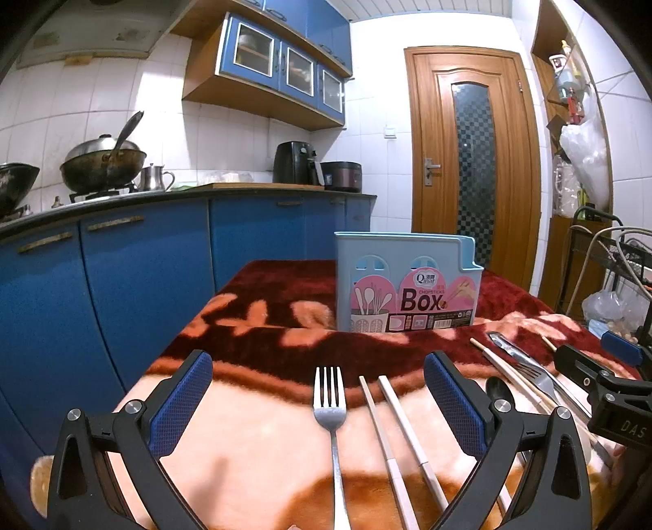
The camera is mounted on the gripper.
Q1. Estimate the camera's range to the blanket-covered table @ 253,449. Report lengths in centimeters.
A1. 13.0 cm

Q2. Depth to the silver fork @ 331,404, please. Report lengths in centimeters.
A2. 17.1 cm

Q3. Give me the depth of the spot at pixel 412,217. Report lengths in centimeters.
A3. 152.4 cm

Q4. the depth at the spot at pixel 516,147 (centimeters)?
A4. 101.8 cm

